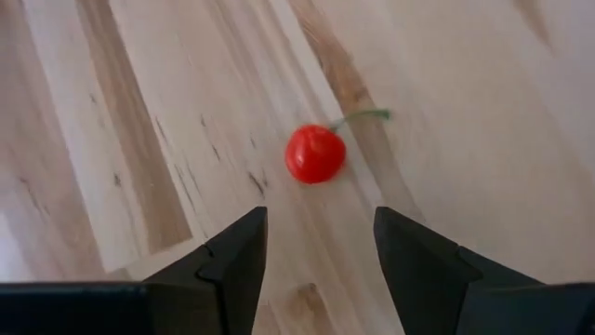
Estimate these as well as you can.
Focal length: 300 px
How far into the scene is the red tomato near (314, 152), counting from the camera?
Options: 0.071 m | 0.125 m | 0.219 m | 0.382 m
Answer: 0.125 m
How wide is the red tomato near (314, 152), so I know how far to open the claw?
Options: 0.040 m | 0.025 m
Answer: 0.025 m
